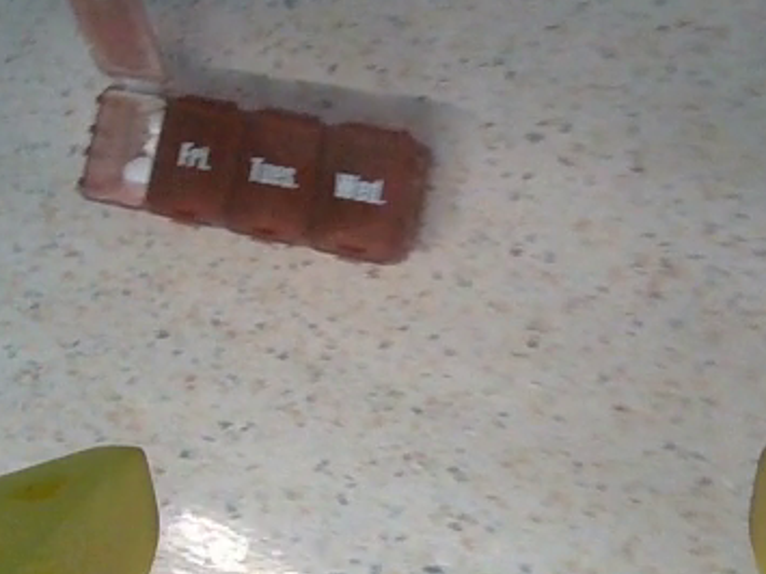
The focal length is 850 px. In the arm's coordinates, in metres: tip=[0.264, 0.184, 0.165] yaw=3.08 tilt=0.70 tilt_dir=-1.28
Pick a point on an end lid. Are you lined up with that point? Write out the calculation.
End lid: pixel (113, 26)
Spot straight below the gripper: (603, 393)
Gap right in the image ≈ -0.138 m
Gap up in the image ≈ 0.111 m
Image right, in the arm's axes = (cos(yaw), sin(yaw)) = (cos(3.08), sin(3.08)) = (-0.998, 0.062)
Image up, in the arm's axes = (-sin(yaw), cos(yaw)) = (-0.062, -0.998)
Move = gap right × image right + gap up × image up = -0.138 × (-0.998, 0.062) + 0.111 × (-0.062, -0.998) = (0.131, -0.119) m
New position = tip + move = (0.264, 0.184) + (0.131, -0.119) = (0.395, 0.065) m
Distance to move = √(0.131² + (-0.119)²) = 0.177 m
Lined up (within 0.02 m)? 0.177 ≥ 0.02, so no
